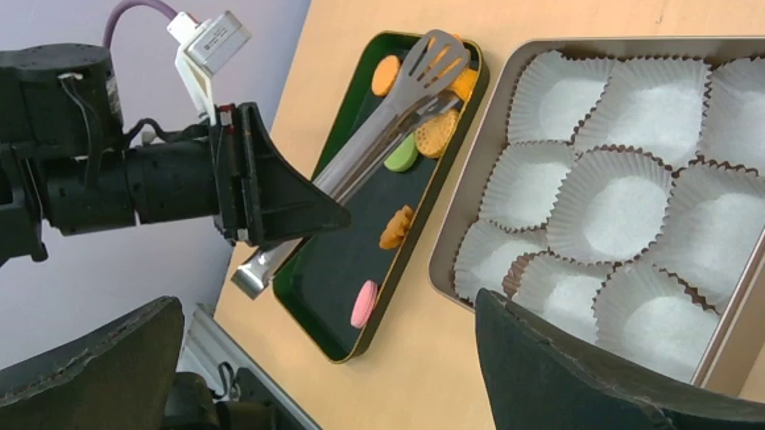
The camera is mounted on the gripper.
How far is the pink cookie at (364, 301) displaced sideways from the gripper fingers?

Right: 0.023 m

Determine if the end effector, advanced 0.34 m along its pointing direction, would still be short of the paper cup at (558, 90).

No

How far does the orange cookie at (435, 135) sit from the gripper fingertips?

About 0.339 m

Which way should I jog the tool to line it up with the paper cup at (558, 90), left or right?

Right

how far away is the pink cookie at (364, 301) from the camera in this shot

About 0.473 m

